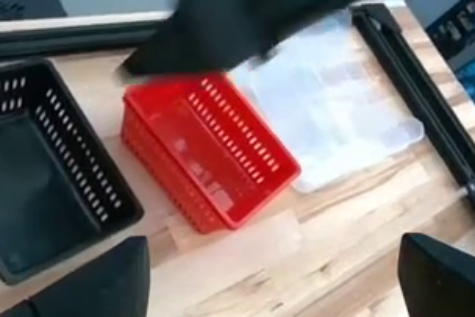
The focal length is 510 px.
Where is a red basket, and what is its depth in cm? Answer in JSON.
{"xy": [211, 152], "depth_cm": 52.8}
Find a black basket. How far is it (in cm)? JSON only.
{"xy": [27, 166], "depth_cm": 42.6}
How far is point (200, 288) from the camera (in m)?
0.458
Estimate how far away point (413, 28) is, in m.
0.901
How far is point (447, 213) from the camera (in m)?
0.708
